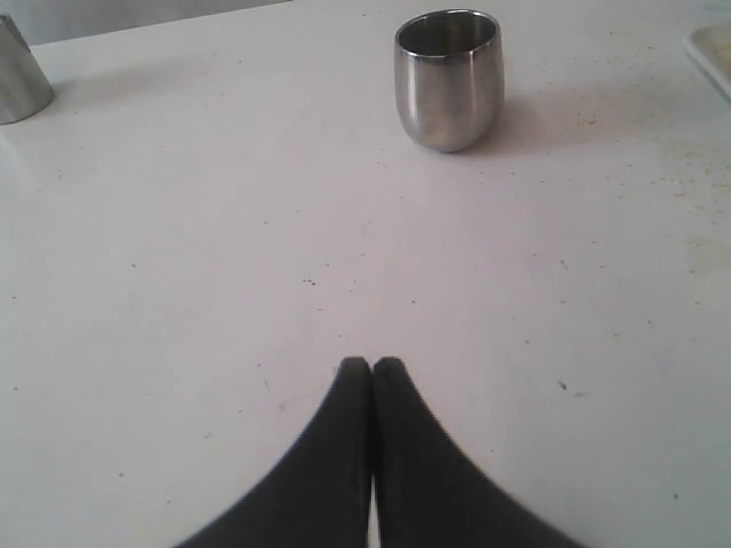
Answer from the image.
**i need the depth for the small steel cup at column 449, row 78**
Roughly 16.1 inches

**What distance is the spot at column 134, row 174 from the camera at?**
Roughly 19.8 inches

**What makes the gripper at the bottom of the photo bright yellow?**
The gripper at the bottom isn't yellow; it is black.

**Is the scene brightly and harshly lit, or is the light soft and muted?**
Soft and muted

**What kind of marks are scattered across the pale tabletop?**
Small dark specks

